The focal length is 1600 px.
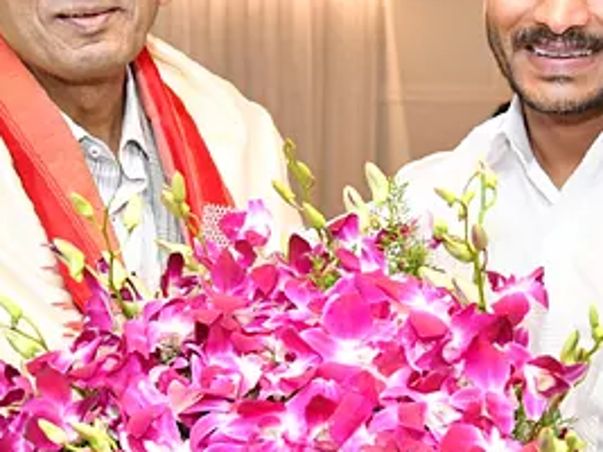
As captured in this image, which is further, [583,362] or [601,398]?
[601,398]

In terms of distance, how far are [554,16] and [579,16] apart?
3 centimetres

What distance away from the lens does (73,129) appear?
5.78 feet

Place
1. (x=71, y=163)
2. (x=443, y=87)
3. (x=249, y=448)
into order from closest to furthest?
(x=249, y=448) < (x=71, y=163) < (x=443, y=87)

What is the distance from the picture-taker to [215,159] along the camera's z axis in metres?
1.84

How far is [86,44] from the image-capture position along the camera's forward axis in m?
1.68

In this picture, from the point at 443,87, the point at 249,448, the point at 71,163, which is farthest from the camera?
the point at 443,87

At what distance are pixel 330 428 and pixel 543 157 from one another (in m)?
1.05

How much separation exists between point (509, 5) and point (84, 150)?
502 mm

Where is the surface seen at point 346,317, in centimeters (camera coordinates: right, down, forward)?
(2, 5, 86)

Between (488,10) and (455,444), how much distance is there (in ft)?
3.19

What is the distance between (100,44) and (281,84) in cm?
713

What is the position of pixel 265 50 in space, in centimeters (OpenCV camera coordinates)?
(-19, -94, 863)

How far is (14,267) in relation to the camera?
154 centimetres

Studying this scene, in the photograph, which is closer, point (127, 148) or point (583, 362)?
point (583, 362)

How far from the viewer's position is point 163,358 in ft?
3.01

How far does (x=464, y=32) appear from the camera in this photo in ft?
31.0

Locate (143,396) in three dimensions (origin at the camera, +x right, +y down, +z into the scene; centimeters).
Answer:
(-8, 9, 85)

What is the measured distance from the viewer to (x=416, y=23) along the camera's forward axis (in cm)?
963

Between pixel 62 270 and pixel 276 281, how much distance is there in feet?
1.93

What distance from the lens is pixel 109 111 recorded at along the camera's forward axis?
1825 mm

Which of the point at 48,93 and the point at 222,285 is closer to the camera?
the point at 222,285

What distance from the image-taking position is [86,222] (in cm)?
155
